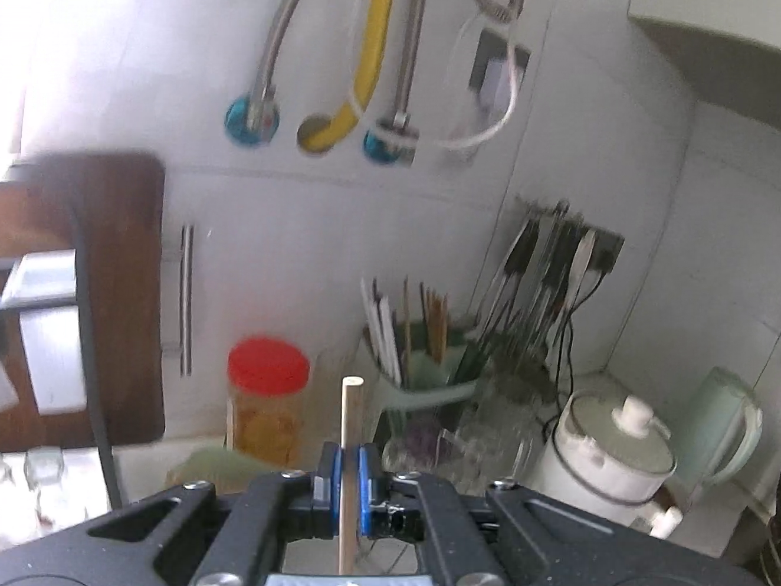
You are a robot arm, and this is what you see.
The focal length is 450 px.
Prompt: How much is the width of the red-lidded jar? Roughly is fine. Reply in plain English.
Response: About 0.08 m, judging by the image.

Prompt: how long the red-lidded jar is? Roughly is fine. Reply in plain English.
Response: I'd say 0.14 m.

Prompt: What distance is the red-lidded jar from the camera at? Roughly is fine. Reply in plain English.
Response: Estimated at 0.47 m.

